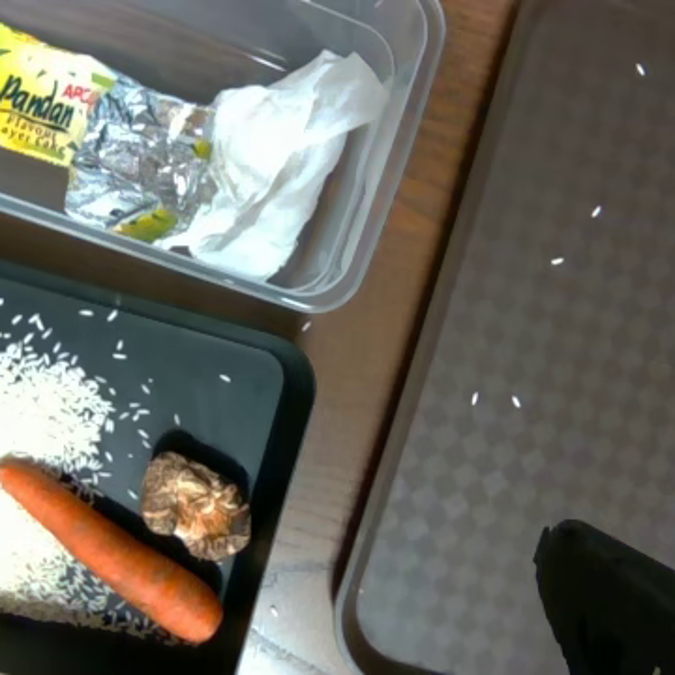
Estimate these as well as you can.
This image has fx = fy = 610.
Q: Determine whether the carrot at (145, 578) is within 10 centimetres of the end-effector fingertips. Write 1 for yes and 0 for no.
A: 0
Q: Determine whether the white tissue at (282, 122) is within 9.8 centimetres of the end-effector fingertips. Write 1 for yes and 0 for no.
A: 0
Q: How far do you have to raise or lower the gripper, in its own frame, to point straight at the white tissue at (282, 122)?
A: up 3.8 centimetres
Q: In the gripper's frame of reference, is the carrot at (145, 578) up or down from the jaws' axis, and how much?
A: down 16.7 centimetres
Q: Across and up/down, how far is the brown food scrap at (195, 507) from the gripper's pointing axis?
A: left 3.0 centimetres; down 13.7 centimetres
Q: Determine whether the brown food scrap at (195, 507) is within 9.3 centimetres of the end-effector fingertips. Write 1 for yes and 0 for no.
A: 0
